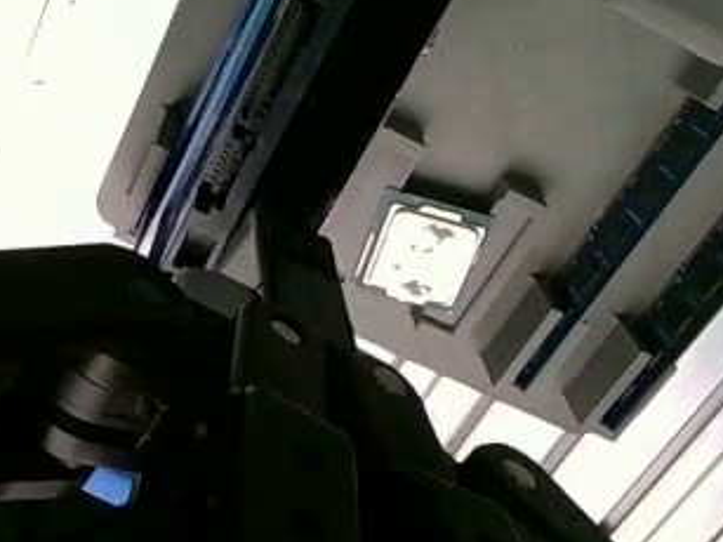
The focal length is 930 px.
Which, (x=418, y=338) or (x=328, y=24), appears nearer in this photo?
(x=328, y=24)

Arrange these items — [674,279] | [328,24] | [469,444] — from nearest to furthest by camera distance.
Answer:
[328,24], [674,279], [469,444]

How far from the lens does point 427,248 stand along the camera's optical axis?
0.316 m

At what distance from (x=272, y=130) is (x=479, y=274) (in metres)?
0.182

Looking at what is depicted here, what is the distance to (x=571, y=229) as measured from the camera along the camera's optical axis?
13.16 inches

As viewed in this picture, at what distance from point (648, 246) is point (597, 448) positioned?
0.294 feet

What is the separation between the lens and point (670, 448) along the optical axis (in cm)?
38.6

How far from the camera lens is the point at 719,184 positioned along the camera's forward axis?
0.333 meters

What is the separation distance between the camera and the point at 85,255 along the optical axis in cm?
11.2

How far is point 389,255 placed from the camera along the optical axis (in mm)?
316

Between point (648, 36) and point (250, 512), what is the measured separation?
264 millimetres

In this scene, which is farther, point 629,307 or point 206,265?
point 629,307

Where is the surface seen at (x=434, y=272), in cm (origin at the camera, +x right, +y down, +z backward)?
(2.3, 0.1, -32.0)

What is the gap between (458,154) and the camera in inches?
12.49

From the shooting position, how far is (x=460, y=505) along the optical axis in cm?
10.1

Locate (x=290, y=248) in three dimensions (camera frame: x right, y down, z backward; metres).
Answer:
(-0.012, -0.004, -0.153)

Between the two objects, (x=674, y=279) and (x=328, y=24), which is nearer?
(x=328, y=24)

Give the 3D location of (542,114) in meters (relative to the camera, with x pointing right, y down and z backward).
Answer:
(0.056, -0.050, -0.315)

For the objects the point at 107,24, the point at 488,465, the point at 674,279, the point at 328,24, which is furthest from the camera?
the point at 674,279

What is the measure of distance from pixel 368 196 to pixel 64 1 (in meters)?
0.115

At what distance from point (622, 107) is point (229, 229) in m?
0.193

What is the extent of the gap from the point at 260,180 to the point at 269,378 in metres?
0.056

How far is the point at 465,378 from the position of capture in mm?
354
